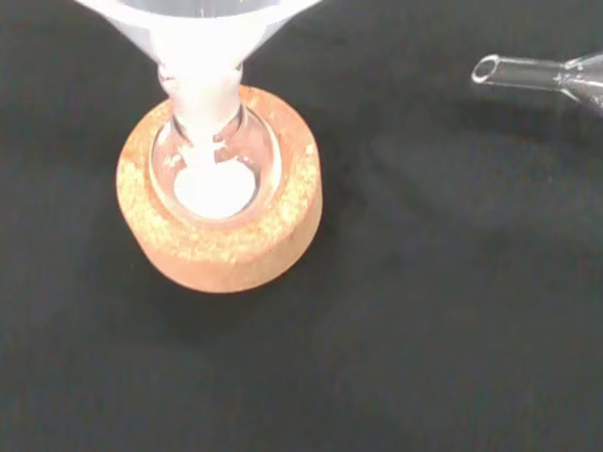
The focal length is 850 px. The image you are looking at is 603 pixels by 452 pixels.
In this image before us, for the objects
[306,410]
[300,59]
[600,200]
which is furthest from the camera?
[300,59]

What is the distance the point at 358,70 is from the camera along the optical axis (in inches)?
14.95

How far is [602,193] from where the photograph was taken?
348 millimetres

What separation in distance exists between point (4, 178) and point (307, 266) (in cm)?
13.6

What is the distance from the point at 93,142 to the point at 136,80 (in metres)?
0.035

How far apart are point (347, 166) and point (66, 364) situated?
138mm

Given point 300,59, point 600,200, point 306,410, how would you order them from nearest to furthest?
point 306,410
point 600,200
point 300,59

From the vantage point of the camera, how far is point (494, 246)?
34.0 cm

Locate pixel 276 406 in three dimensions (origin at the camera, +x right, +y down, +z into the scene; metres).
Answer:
(-0.009, 0.067, 0.317)

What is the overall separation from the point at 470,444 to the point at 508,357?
0.119ft

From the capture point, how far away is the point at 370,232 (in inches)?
13.61

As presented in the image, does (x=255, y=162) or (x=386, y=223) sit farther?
(x=386, y=223)

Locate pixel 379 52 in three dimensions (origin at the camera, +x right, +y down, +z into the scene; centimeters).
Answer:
(3.4, -7.7, 38.3)

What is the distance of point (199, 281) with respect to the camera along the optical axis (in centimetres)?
33.1

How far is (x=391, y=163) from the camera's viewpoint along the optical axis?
1.177 feet

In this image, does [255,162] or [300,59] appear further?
[300,59]

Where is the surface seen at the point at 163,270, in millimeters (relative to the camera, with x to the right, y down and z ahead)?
(-55, 18, 338)

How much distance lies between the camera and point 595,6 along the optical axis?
0.388 m

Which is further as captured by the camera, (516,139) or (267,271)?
(516,139)

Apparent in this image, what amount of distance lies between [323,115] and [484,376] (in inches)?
5.13

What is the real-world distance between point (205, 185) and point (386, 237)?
78 millimetres

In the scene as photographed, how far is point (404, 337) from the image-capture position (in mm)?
326

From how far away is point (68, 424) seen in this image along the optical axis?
12.53 inches
